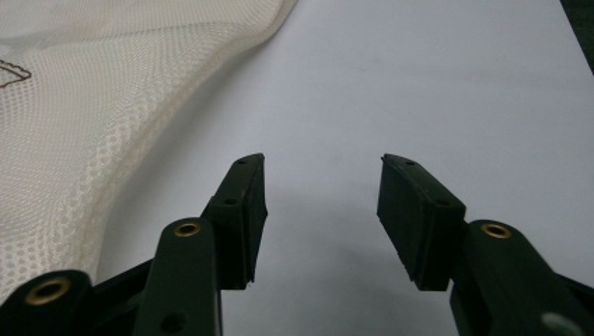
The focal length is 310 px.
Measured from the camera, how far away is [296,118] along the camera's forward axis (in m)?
0.179

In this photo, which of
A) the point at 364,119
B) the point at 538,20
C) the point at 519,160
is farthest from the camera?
the point at 538,20

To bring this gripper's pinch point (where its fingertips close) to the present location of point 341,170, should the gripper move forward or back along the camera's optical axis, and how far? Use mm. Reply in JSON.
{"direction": "forward", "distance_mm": 40}

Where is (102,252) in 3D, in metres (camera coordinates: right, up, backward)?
(-0.089, -0.039, -0.139)

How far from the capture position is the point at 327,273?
121 mm

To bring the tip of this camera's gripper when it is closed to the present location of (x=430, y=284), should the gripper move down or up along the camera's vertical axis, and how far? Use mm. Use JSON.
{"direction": "down", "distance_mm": 22}

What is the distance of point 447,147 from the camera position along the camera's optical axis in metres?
0.152

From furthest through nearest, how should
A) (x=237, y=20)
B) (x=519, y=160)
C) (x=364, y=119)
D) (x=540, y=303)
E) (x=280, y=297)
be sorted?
(x=237, y=20), (x=364, y=119), (x=519, y=160), (x=280, y=297), (x=540, y=303)

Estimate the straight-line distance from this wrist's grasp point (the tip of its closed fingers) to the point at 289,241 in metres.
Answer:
0.034

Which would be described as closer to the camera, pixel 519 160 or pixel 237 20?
pixel 519 160

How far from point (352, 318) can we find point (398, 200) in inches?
2.02

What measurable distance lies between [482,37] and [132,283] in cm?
24.6

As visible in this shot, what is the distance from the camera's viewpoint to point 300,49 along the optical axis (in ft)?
0.733

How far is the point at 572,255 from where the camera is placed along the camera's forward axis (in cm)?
11.4

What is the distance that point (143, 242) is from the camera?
14.0 cm

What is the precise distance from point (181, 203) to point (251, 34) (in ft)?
0.442

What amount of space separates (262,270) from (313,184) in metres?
0.047

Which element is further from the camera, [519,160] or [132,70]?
[132,70]

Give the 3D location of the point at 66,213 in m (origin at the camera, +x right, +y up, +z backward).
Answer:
(-0.105, -0.021, -0.137)

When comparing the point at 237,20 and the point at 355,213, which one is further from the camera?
the point at 237,20

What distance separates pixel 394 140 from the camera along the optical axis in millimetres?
160

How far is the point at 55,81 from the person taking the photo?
0.213 m

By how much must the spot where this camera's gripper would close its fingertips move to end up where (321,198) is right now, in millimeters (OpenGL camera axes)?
(3, -8, -31)

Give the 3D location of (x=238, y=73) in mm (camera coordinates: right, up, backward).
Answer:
(-40, 66, -214)

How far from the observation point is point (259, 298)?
118mm

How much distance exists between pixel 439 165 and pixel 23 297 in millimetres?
151
